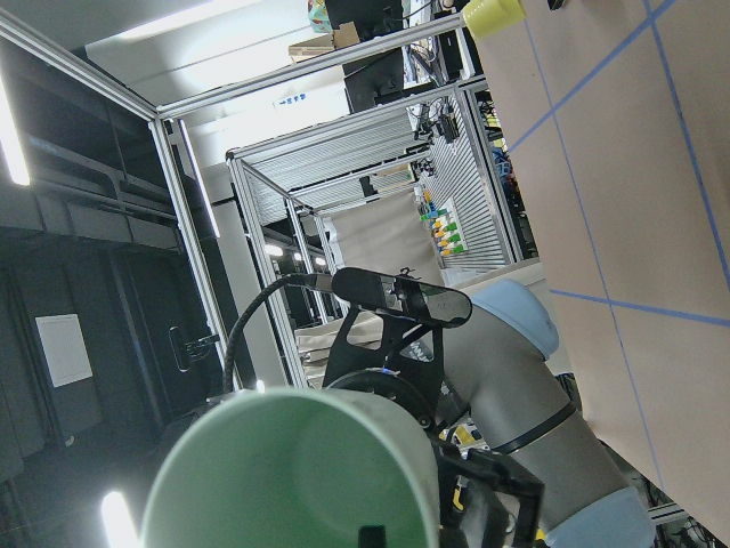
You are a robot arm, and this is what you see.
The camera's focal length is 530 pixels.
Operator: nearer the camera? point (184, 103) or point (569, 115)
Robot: Point (569, 115).
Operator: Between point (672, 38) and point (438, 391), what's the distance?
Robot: 554mm.
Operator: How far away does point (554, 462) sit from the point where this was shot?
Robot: 397mm.
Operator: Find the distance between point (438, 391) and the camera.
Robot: 344mm.
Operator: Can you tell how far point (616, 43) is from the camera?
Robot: 750mm.
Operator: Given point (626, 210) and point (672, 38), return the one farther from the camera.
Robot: Point (626, 210).
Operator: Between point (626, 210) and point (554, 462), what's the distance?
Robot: 612mm.
